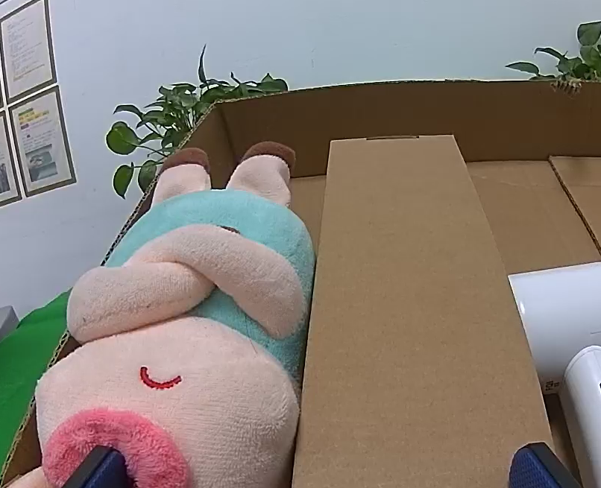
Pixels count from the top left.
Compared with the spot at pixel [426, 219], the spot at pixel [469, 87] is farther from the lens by 12 cm.
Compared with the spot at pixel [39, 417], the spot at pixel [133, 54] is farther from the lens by 106 cm.
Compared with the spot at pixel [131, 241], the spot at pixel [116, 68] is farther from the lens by 101 cm.
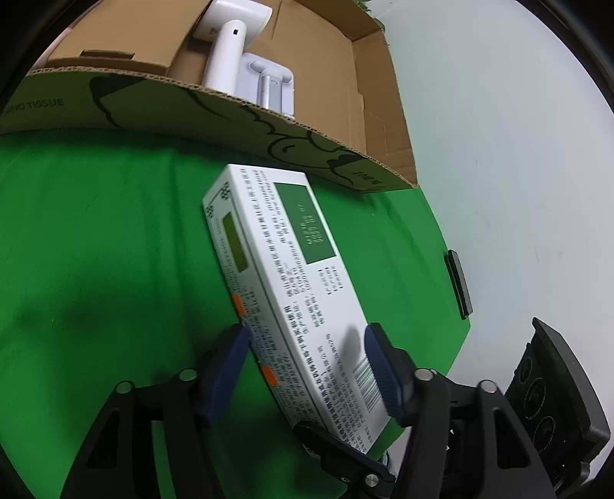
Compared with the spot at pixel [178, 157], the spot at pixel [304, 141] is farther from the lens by 2 cm.
